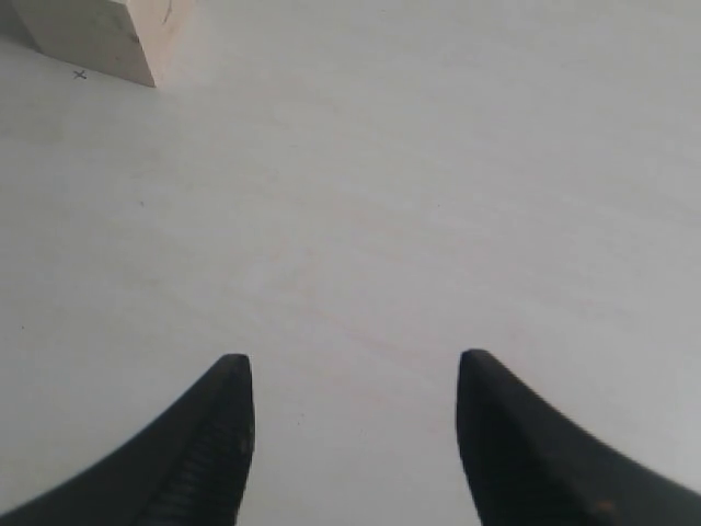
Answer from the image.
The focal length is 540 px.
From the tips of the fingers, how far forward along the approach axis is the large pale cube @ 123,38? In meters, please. The approach depth from the fingertips to the large pale cube @ 123,38 is about 0.254 m.
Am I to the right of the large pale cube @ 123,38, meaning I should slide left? Yes
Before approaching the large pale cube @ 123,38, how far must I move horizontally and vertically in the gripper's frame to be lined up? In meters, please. In the gripper's frame, pointing the fingers straight at the large pale cube @ 123,38 calls for a shift of 0.136 m to the left and 0.074 m up.
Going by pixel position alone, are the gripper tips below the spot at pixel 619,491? No.
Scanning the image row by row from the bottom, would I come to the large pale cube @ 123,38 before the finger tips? No.
